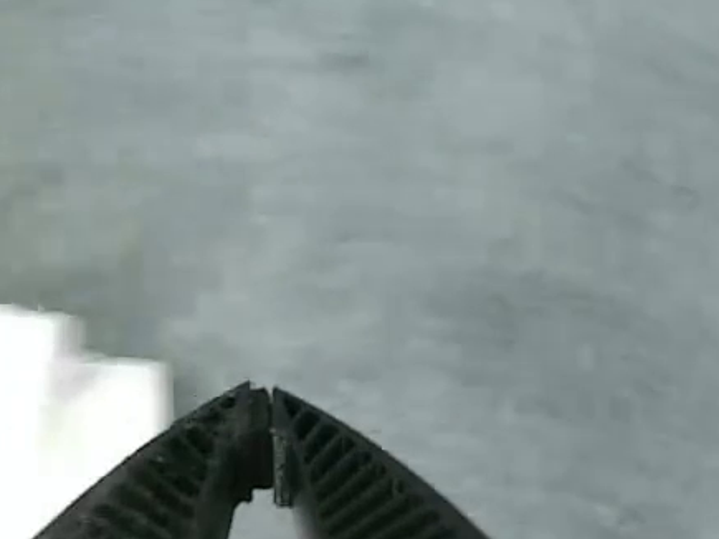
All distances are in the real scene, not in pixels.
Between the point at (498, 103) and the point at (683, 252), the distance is 3.4 inches.
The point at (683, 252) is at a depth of 10.8 inches.
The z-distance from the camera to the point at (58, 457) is 8.4 inches.
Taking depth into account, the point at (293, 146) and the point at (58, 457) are 4.6 inches apart.
